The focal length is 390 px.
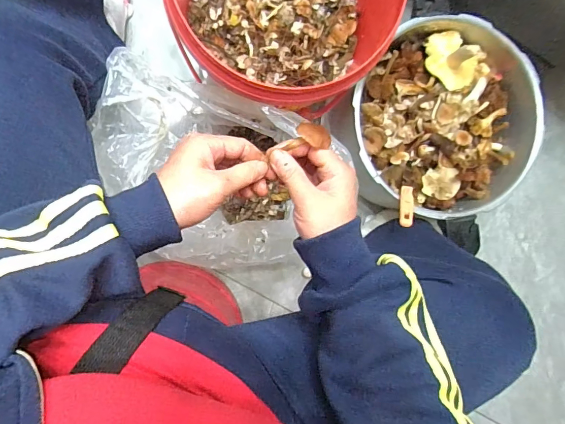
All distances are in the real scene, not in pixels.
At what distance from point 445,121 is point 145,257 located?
0.63 metres

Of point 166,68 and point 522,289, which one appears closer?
point 166,68

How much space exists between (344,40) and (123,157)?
1.357 ft

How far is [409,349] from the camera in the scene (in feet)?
1.14

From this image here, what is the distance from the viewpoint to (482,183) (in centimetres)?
69.9

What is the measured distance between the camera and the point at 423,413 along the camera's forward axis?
332 millimetres

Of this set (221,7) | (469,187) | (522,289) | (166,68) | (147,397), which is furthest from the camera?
(522,289)

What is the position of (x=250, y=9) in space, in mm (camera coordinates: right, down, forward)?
(-55, -343, 648)

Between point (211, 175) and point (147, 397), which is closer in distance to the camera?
point (147, 397)

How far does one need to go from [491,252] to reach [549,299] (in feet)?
0.60

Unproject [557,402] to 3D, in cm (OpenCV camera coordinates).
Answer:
(65.3, 45.2, 93.7)

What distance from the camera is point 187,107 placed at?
63.7 cm

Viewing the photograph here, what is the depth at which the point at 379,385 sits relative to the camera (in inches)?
13.58

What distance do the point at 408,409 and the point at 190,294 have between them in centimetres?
42.3

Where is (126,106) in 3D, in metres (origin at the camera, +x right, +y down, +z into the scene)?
(-0.227, -0.152, 0.553)

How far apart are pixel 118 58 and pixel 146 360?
1.381 feet

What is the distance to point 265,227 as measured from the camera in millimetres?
630

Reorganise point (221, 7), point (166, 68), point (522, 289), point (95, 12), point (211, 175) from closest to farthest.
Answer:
point (211, 175) < point (95, 12) < point (221, 7) < point (166, 68) < point (522, 289)

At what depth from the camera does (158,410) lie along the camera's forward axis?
22.1cm

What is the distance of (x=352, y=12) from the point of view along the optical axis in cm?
66.3

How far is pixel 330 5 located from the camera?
0.68 m

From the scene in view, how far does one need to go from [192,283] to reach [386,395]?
1.477 ft

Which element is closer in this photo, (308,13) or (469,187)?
(308,13)
